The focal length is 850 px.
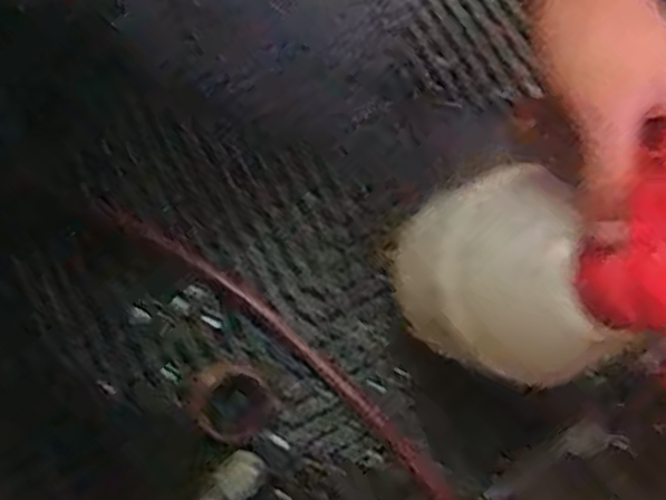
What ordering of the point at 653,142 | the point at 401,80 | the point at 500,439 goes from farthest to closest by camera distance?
the point at 401,80 > the point at 500,439 > the point at 653,142

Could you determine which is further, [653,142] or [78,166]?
[78,166]

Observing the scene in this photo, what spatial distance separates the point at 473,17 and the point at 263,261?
245 millimetres

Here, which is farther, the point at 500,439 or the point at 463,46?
the point at 463,46

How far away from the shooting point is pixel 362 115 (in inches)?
23.67

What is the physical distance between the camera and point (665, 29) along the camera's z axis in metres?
0.35

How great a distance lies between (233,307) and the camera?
571mm

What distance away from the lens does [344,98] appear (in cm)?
60.4

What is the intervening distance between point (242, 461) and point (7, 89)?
0.937 ft

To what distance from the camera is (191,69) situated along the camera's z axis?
592 millimetres

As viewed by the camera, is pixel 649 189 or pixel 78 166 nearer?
pixel 649 189

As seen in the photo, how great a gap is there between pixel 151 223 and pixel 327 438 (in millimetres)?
185

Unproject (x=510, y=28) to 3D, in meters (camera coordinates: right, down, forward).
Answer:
(0.133, -0.166, 0.640)

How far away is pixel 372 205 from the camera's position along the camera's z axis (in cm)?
59.4

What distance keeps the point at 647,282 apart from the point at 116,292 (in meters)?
0.34

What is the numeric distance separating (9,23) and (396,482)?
38.9 centimetres

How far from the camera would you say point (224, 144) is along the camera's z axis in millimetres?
594

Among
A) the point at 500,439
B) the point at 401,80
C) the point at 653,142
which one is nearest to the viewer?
the point at 653,142

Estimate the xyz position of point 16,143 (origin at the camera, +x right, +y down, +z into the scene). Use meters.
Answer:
(-0.209, -0.070, 0.557)

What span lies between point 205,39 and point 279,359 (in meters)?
0.23

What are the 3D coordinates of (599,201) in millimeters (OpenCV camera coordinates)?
(108, -20, 345)

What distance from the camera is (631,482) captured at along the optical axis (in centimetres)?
46.5

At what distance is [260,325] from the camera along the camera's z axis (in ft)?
1.86
